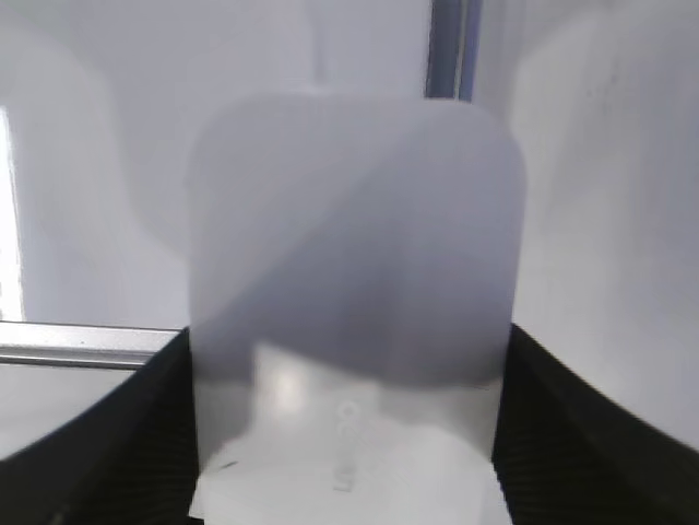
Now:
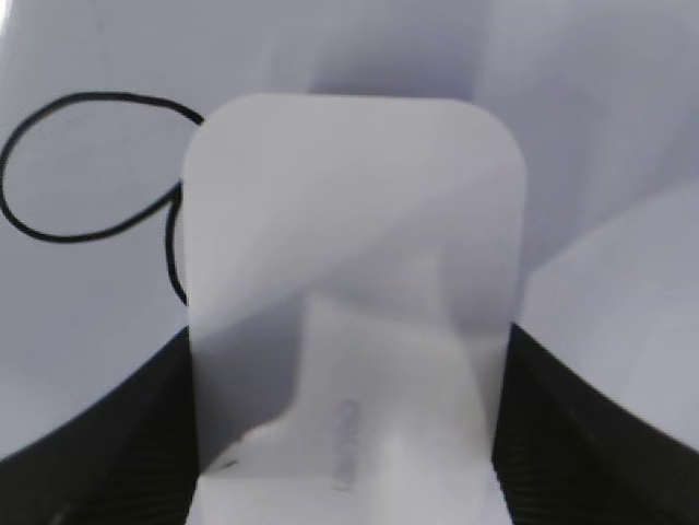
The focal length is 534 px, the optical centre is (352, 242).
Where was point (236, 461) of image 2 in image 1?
moved
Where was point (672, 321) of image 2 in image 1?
out of view
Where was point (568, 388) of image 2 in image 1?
on the gripper
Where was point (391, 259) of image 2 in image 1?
out of view
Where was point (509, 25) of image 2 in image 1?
out of view
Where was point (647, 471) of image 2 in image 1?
on the gripper
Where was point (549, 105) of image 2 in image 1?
out of view
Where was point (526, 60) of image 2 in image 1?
out of view
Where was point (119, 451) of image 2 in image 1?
on the gripper
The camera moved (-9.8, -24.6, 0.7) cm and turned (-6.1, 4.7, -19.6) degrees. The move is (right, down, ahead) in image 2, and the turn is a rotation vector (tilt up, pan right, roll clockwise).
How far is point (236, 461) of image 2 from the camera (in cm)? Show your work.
Same point in image 1: it moved, so can't triangulate
Estimated depth: about 10.5 cm
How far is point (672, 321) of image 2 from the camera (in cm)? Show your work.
Same point in image 1: out of view, so can't triangulate
Estimated depth: about 15.4 cm
